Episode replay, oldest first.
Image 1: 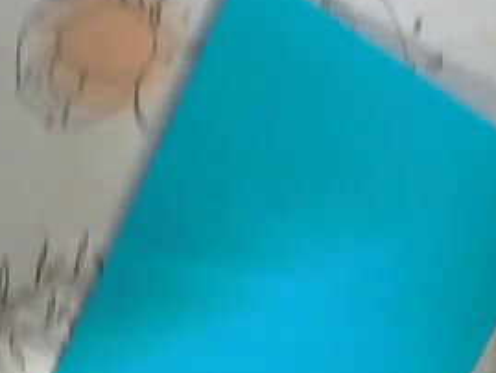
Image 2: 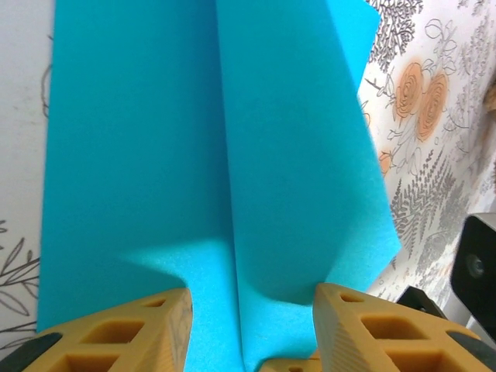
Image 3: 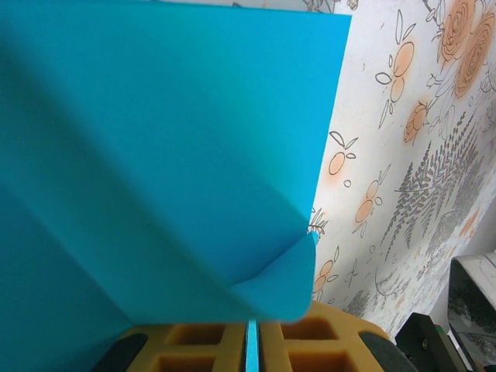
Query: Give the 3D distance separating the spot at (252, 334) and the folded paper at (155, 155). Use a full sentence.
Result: The folded paper at (155, 155) lies at a distance from the spot at (252, 334) of about 6.3 centimeters.
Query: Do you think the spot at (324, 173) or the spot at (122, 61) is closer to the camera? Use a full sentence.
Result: Weighing the spot at (324, 173) against the spot at (122, 61) for camera distance, the nearer is the spot at (122, 61).
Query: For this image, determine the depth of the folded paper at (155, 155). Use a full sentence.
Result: The folded paper at (155, 155) is at a depth of 5.5 centimeters.
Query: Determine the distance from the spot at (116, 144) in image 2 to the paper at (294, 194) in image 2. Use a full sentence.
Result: Measured point to point, the spot at (116, 144) in image 2 and the paper at (294, 194) in image 2 are 4.5 centimeters apart.
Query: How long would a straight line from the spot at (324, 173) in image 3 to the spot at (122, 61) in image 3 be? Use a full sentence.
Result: The estimated distance from the spot at (122, 61) in image 3 to the spot at (324, 173) in image 3 is 6.8 centimeters.
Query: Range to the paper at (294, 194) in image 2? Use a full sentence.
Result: Along the camera's viewing axis, the paper at (294, 194) in image 2 is 8.2 centimeters out.
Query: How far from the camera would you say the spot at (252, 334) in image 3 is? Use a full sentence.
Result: The distance from the camera to the spot at (252, 334) in image 3 is 9.0 centimeters.
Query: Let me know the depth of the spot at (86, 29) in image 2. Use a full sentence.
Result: In camera coordinates, the spot at (86, 29) in image 2 has a depth of 5.4 centimeters.
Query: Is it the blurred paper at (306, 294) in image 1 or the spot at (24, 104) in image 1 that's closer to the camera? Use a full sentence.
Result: Of the blurred paper at (306, 294) in image 1 and the spot at (24, 104) in image 1, the lower depth value goes to the spot at (24, 104) in image 1.
